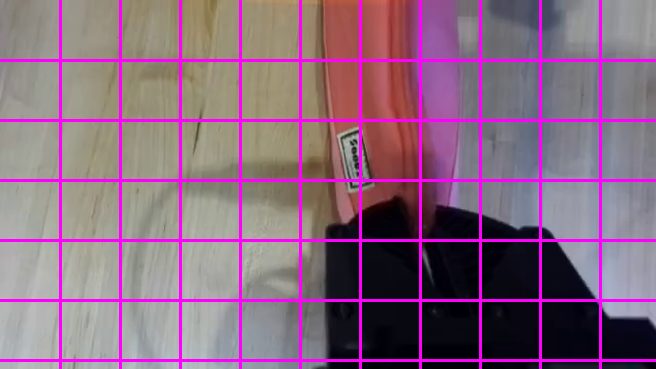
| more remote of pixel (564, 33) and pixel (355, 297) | pixel (564, 33) |
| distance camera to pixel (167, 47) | 267 mm |
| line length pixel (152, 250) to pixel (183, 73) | 125 mm |
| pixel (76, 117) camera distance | 260 mm |
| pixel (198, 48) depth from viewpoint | 267 mm |
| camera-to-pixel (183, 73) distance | 265 mm |
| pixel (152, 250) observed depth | 252 mm |
